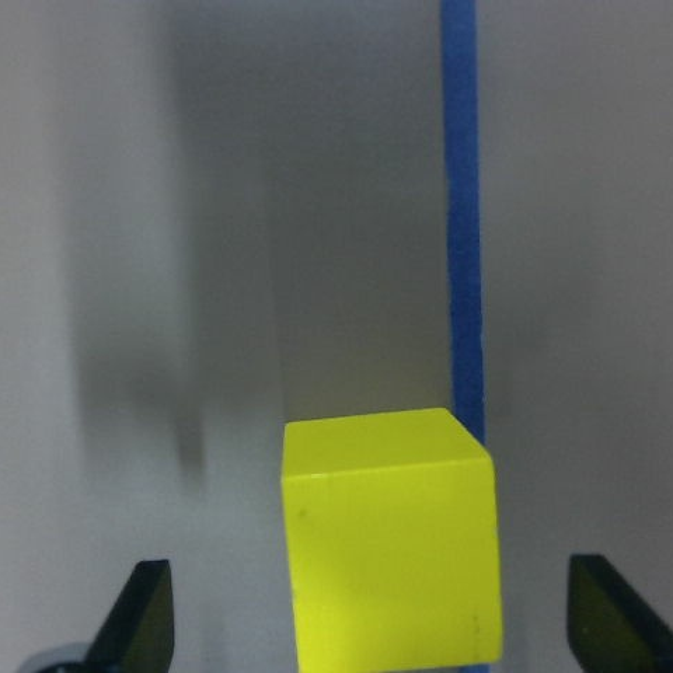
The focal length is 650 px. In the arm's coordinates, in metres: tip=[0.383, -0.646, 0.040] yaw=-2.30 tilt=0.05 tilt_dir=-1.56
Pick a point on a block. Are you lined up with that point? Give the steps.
Block: at (387, 491)
Going straight down, the gripper lands at: (365, 572)
Offset right in the picture ≈ 0.006 m
Offset up in the picture ≈ 0.022 m
Picture right, in the arm's axes = (cos(yaw), sin(yaw)) = (cos(-2.30), sin(-2.30)) = (-0.666, -0.746)
Picture up, in the arm's axes = (-sin(yaw), cos(yaw)) = (0.746, -0.666)
Move = offset right × picture right + offset up × picture up = 0.006 × (-0.666, -0.746) + 0.022 × (0.746, -0.666) = (0.012, -0.019) m
Target = tip + move = (0.383, -0.646) + (0.012, -0.019) = (0.395, -0.665) m
Length of the move = √(0.012² + (-0.019)²) = 0.022 m
Lined up (within 0.02 m)? 0.022 ≥ 0.02, so no
